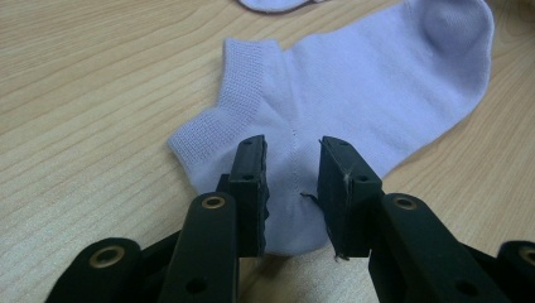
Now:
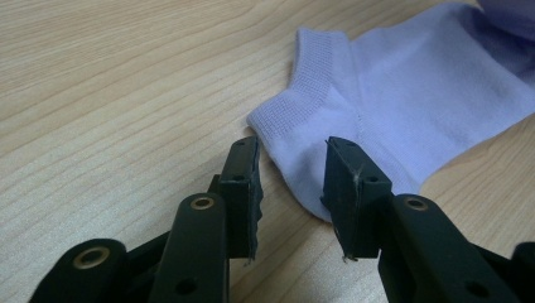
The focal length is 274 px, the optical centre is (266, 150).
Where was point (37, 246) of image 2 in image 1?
out of view
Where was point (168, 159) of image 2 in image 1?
[95, 180]
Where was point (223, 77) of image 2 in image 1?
[160, 87]
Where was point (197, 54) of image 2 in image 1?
[132, 64]
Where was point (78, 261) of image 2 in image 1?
on the gripper
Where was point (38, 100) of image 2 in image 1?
out of view
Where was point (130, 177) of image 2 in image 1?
[50, 203]
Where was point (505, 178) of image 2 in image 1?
[454, 175]
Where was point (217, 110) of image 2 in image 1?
[152, 123]
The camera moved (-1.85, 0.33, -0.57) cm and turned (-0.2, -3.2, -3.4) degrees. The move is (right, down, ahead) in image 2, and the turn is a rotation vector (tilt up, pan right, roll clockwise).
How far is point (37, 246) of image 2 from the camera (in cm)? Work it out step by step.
In image 1: out of view, so can't triangulate
Estimated depth ~ 8.8 cm
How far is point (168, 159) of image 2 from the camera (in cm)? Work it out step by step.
In image 1: (95, 180)
Lens distortion: small
Corrected for the turn = (95, 180) rotated by (0.2, 3.2, 3.4) degrees = (114, 169)
Shift in x = 114 - 168 = -54 px
Pixels from centre = 114 - 266 = -152 px
Depth = (focal length * move right - pixels from centre * move ahead) / shift = (274 * (-1.85) - (-152) * (-0.57)) / (-54) = (-506.9 - 86.64) / (-54) = -593.54 / (-54) = 11.0 cm
